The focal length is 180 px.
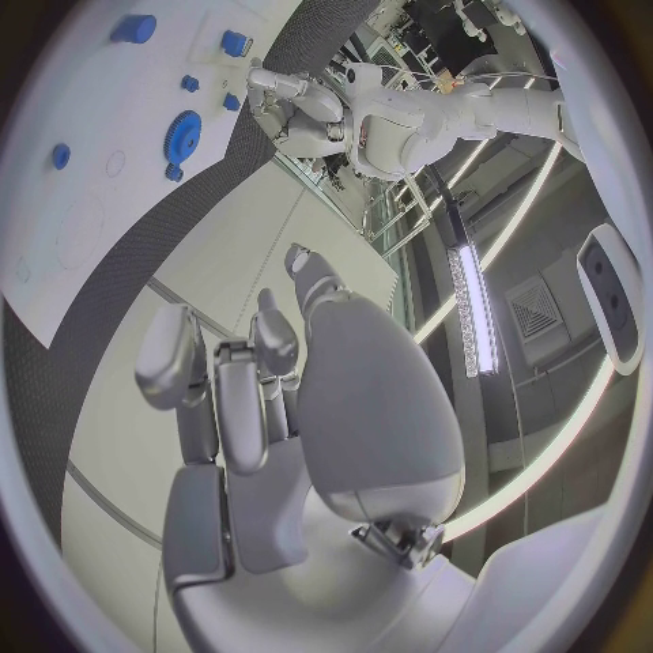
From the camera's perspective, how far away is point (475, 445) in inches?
62.89

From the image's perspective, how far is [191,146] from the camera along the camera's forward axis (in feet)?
0.544

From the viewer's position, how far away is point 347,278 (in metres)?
1.349

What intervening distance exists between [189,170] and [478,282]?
2.658 feet

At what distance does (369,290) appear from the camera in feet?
4.597

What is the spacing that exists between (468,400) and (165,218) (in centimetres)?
284.7

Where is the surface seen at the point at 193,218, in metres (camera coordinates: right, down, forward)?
(-0.301, -0.209, 0.353)

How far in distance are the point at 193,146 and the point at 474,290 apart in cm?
77.5

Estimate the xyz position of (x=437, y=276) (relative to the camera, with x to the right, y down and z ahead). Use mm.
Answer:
(1832, -634, 2512)

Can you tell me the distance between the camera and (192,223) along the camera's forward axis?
0.364 metres

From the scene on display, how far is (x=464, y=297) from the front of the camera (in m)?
0.520

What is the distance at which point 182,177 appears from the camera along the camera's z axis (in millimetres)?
221

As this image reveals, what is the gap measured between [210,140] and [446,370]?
9.439ft

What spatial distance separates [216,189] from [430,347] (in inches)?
112.58

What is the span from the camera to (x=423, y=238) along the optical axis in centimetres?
279.7

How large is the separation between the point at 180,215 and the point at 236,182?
0.813 ft

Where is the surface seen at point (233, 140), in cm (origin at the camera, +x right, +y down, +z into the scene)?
(-18.5, -31.9, 29.2)

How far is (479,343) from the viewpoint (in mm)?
471
